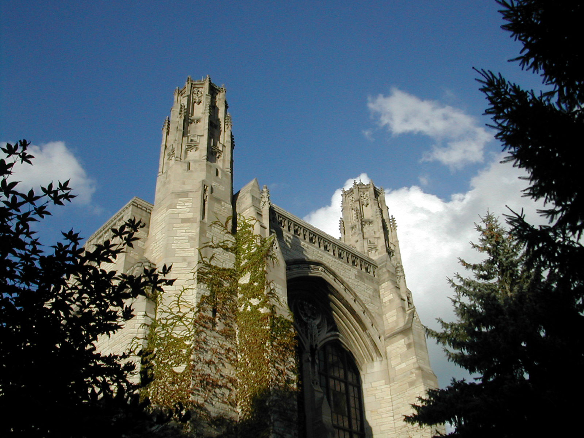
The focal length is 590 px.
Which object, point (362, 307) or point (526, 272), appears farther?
point (362, 307)

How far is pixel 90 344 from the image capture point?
793 centimetres

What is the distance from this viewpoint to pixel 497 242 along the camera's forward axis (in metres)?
14.8

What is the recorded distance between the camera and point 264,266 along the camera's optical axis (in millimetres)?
14664

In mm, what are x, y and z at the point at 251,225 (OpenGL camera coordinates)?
(-1080, -161, -15727)

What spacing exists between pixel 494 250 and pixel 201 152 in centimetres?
849

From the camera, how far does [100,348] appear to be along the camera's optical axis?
14.5 meters

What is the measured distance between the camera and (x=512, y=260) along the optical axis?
47.5 feet

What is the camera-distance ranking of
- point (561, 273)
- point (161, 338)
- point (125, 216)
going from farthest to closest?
1. point (125, 216)
2. point (161, 338)
3. point (561, 273)

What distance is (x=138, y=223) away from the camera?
827 cm

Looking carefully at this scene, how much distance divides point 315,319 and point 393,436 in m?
4.12

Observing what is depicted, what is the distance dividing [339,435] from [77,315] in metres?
8.13

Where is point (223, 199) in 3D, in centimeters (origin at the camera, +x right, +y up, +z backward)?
(-188, 53, -1625)

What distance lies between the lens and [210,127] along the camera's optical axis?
18.0 metres

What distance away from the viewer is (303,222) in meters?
19.2

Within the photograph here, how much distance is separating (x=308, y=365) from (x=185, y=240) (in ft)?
17.5

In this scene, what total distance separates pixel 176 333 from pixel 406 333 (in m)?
8.66

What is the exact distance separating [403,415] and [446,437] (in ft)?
13.4

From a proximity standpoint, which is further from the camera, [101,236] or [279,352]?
[101,236]

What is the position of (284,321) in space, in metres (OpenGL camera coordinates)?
(-0.17, -2.47, -14.09)

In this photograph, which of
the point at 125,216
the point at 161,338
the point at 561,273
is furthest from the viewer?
the point at 125,216

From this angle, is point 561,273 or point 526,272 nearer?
point 561,273

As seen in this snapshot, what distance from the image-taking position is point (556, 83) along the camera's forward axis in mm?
8078
